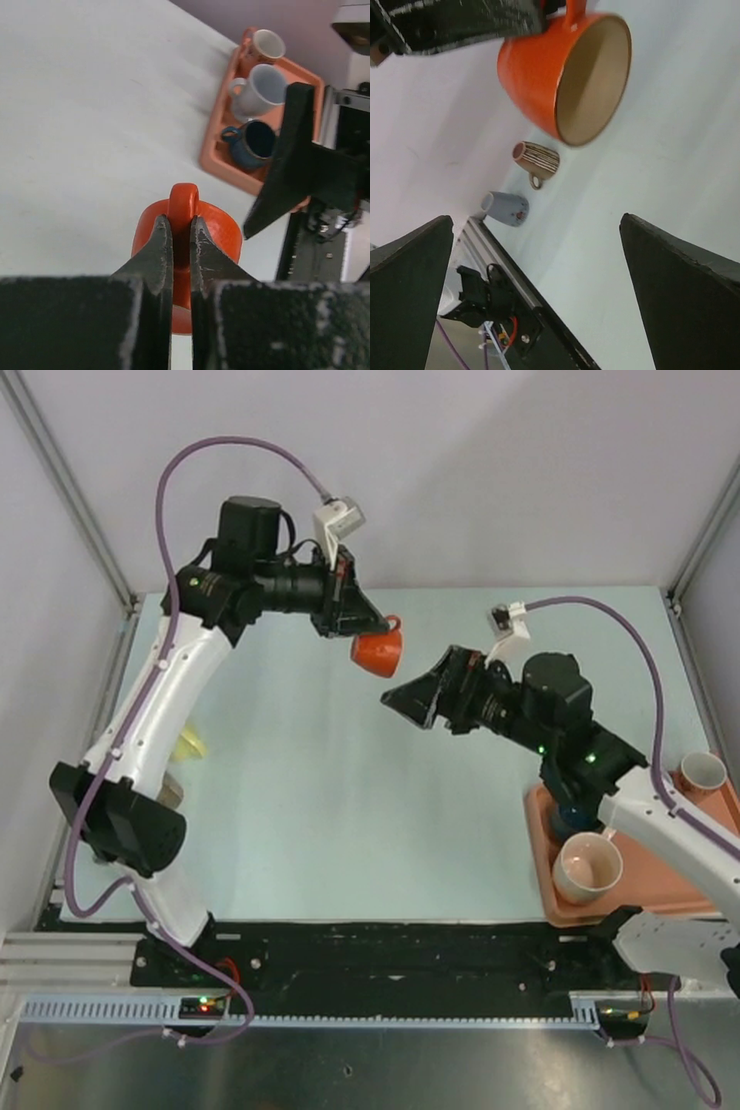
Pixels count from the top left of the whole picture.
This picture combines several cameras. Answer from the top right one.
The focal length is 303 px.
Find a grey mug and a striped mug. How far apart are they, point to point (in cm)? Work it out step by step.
Grey mug: at (505, 207), depth ~ 62.9 cm
Striped mug: at (536, 159), depth ~ 60.3 cm
Offset across the image ~ 11.7 cm
Depth offset = 62.9 - 60.3 = 2.6 cm
Straight-line distance = sqrt(offset across the image**2 + depth offset**2) = sqrt(11.7**2 + 2.6**2) = 12.0 cm
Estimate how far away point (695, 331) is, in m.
0.079
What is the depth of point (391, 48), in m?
0.166
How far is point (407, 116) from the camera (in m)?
0.667
